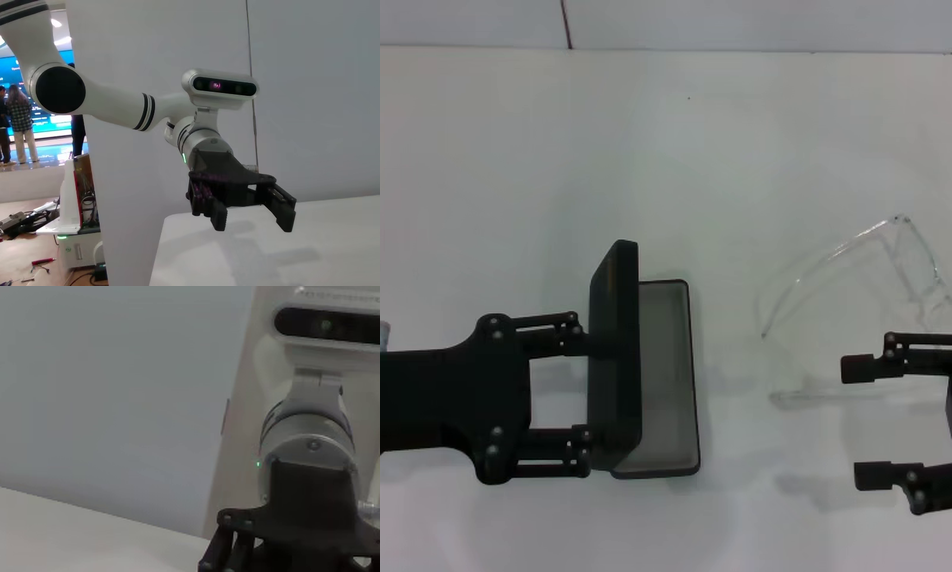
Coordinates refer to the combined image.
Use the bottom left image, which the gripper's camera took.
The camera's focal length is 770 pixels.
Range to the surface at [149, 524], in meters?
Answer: 0.916 m
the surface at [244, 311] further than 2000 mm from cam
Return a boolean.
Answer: False
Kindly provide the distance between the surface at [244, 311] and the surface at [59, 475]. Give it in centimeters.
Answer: 28.9 cm
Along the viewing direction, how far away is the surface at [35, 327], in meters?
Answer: 0.892 m
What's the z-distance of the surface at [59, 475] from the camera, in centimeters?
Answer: 91.6 cm
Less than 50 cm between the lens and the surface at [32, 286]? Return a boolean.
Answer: False
